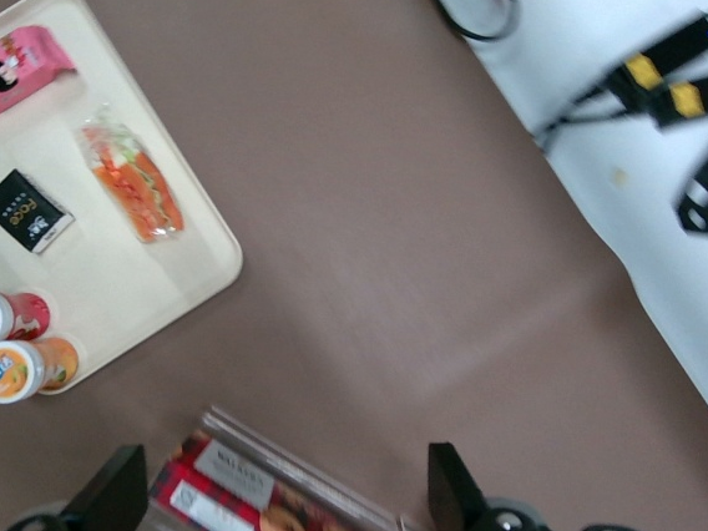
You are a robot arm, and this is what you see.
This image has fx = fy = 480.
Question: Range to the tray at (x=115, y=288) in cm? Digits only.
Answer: 50.7

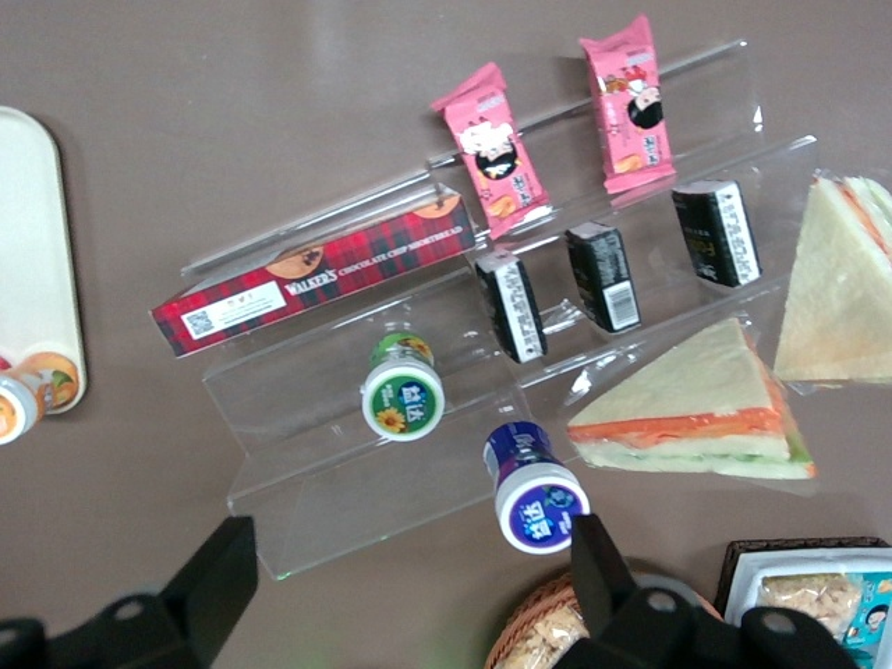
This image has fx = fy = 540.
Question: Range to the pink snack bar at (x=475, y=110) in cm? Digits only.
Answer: 40.5

